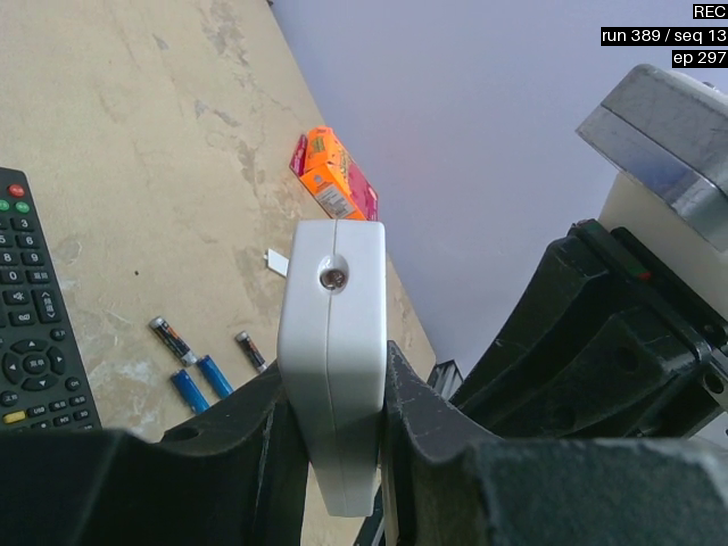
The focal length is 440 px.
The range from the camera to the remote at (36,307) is 9.1 inches.
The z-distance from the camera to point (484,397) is 7.0 inches.
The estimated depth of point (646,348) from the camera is 4.9 inches.
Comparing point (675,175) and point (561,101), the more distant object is point (561,101).
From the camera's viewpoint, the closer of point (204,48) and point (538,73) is point (204,48).
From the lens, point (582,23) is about 25.5 inches away.
